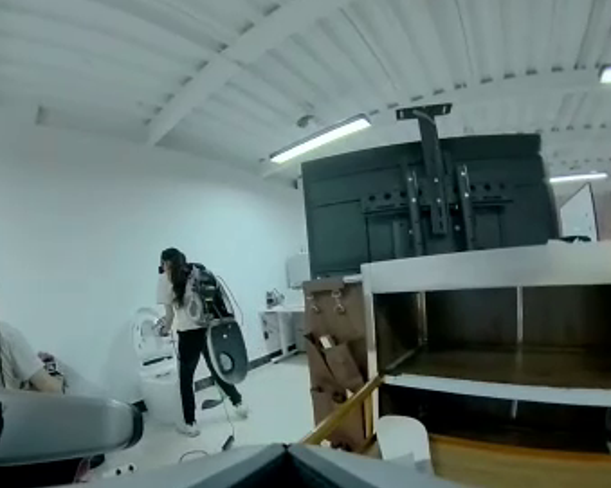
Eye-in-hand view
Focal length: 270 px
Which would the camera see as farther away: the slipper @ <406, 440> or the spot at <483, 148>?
the spot at <483, 148>
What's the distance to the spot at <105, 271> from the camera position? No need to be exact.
2.0 m
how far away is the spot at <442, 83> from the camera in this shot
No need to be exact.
2.6 m
